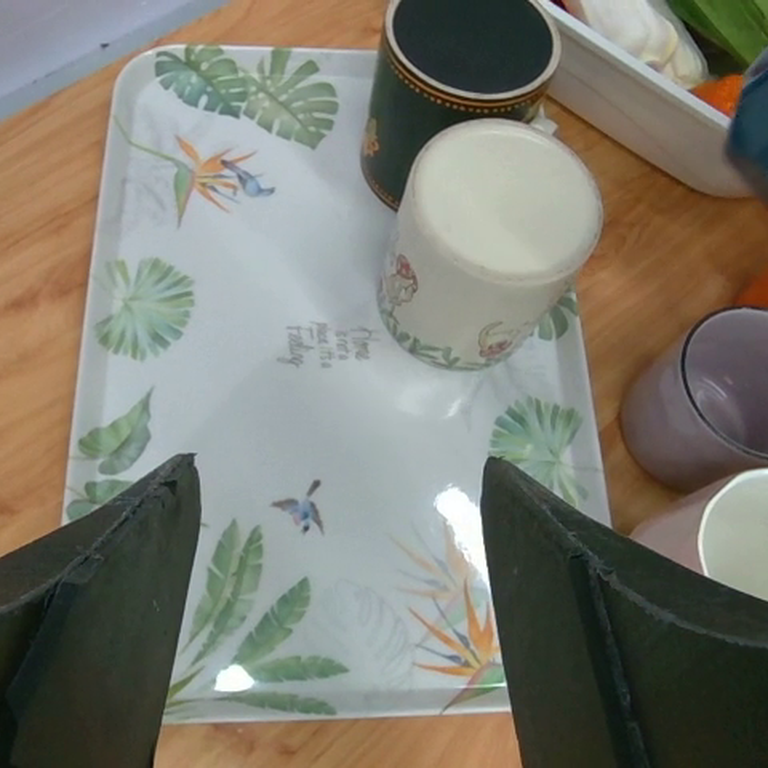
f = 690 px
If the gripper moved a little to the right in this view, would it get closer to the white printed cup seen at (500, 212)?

yes

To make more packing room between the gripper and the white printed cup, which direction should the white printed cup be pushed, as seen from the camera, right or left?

right

